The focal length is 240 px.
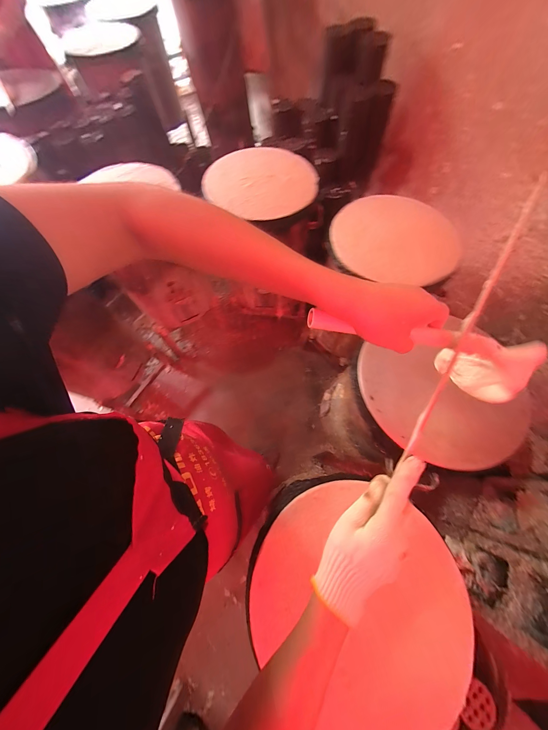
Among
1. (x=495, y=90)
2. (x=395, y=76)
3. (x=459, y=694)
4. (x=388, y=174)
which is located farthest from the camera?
(x=388, y=174)

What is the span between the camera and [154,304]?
98.1 cm

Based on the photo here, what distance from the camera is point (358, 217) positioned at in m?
0.746

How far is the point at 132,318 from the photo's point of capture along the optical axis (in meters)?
1.482

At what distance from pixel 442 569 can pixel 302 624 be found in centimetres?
33.0

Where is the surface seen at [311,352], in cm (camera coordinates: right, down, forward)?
(22.4, -7.7, 142.3)

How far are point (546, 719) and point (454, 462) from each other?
3.099ft

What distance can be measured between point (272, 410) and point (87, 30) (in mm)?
2105

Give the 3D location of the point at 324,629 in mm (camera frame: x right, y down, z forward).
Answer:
(50, 263, 237)

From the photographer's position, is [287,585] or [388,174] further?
[388,174]

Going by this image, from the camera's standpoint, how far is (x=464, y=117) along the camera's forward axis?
0.861 metres

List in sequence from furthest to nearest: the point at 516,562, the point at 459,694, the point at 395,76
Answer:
the point at 395,76, the point at 516,562, the point at 459,694

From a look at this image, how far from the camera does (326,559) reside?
0.265 meters

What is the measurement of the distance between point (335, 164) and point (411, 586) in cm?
137.2

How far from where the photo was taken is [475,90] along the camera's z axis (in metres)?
0.814

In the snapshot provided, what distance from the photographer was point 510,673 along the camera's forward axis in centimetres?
89.0

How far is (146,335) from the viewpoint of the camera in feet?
4.893

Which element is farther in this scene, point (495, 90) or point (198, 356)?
point (198, 356)

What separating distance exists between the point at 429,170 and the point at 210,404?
5.103 ft

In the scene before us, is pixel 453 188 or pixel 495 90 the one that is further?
pixel 453 188

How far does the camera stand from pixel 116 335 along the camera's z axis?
879 millimetres

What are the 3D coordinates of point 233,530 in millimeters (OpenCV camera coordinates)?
(-73, 297, 428)

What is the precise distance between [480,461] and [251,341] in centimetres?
118.0
